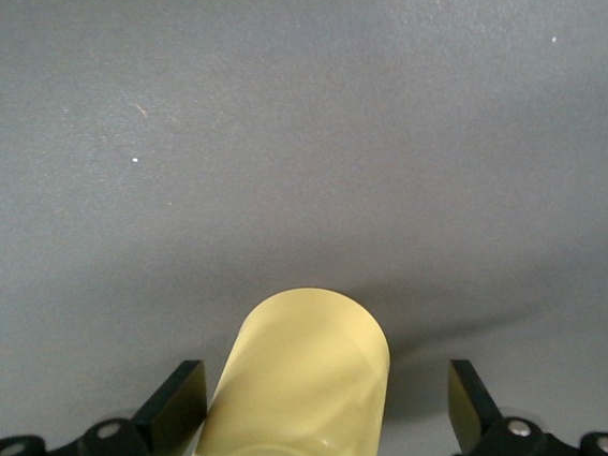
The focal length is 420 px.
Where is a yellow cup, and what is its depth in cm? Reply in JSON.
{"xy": [295, 394], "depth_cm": 12.1}
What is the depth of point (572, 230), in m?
0.182
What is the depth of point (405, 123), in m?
0.174
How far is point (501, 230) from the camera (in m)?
0.183
